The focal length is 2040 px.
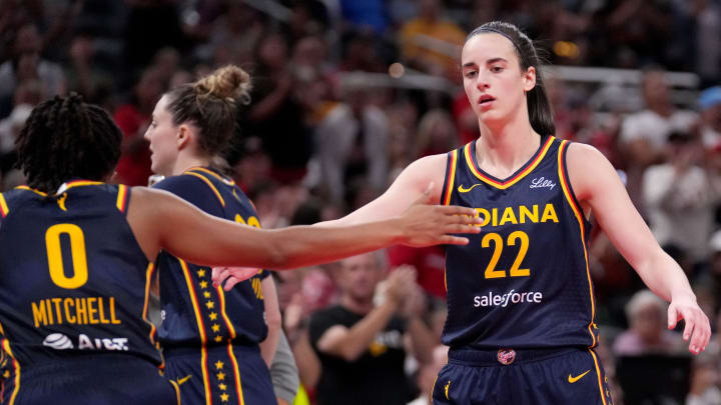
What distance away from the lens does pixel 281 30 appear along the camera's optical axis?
25.8m

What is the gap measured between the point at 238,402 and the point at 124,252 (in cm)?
245

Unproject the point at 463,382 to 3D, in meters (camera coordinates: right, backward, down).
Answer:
(0.43, -8.56, 0.76)

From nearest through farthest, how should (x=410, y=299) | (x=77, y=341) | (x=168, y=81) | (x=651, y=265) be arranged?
(x=77, y=341) < (x=651, y=265) < (x=410, y=299) < (x=168, y=81)

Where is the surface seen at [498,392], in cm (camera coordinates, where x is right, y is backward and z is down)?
(56, -837, 78)

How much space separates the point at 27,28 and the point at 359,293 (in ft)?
16.2

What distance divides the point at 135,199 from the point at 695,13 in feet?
73.3

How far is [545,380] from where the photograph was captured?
8305 mm

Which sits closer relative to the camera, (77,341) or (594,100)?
(77,341)

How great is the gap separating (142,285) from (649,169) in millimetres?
16004

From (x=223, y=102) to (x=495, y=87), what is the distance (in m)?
2.11

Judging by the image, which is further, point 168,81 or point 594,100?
point 594,100

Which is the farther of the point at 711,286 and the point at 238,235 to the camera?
the point at 711,286

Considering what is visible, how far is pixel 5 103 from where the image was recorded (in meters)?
18.2

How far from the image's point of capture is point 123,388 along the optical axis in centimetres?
707

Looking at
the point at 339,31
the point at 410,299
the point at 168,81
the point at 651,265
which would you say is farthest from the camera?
the point at 339,31

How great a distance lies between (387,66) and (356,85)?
213cm

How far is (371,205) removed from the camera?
9031 millimetres

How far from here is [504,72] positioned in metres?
9.01

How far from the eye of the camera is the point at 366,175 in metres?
24.0

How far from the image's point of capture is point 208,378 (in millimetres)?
9414

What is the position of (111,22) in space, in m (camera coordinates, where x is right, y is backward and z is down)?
(-2.76, -22.61, -2.00)

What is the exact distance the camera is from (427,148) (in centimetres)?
2312
